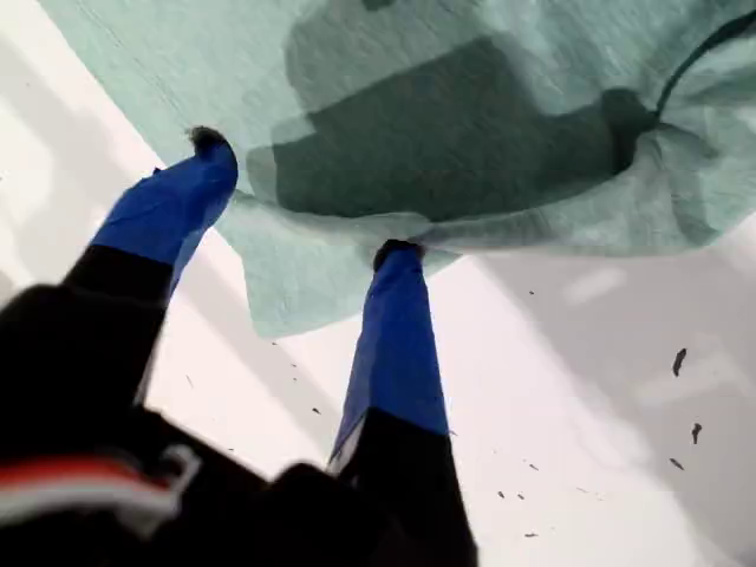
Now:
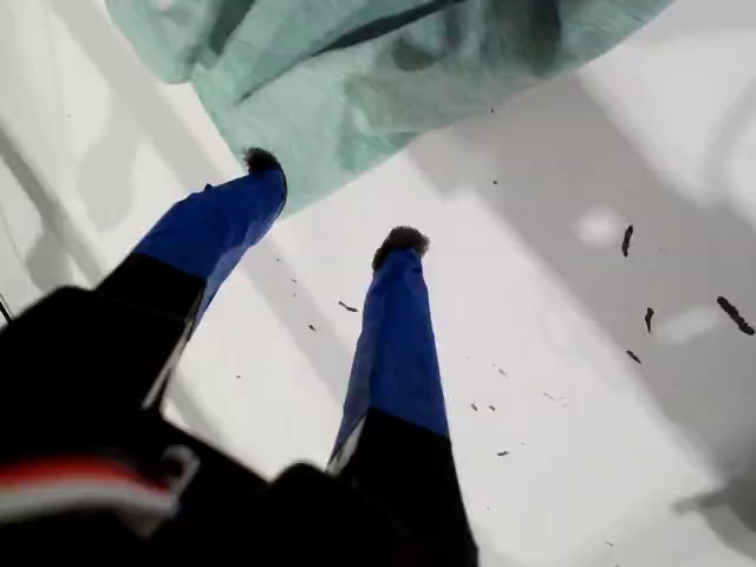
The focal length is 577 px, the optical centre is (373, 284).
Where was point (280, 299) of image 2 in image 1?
[279, 383]
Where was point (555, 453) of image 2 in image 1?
[588, 538]
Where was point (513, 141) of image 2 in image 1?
[548, 260]
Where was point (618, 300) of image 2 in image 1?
[663, 415]
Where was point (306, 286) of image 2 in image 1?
[309, 373]
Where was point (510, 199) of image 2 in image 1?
[544, 313]
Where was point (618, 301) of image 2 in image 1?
[663, 416]
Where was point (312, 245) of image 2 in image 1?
[314, 336]
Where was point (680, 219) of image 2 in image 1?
[737, 349]
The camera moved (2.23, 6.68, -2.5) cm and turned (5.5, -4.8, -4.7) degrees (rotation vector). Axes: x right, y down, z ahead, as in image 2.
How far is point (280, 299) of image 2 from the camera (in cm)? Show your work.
In image 1: (279, 383)
Lens distortion: small
With the camera's turn undone = (279, 383) rotated by (-5.5, 4.8, 4.7) degrees = (316, 434)
Shift in y = 434 - 299 = 135 px
Pixels from centre = 434 - 284 = 150 px
Depth = (focal length * move down - pixels from centre * move ahead) / shift = (577 * 6.68 - 150 * (-2.5)) / 135 = (3854.36 - (-375)) / 135 = 4229.36 / 135 = 31.3 cm
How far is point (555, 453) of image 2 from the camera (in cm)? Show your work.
In image 1: (588, 538)
Lens distortion: small
With the camera's turn undone = (588, 538) rotated by (-5.5, 4.8, 4.7) degrees = (632, 639)
Shift in y = 639 - 453 = 186 px
Pixels from centre = 639 - 284 = 355 px
Depth = (focal length * move down - pixels from centre * move ahead) / shift = (577 * 6.68 - 355 * (-2.5)) / 186 = (3854.36 - (-887.5)) / 186 = 4741.86 / 186 = 25.5 cm
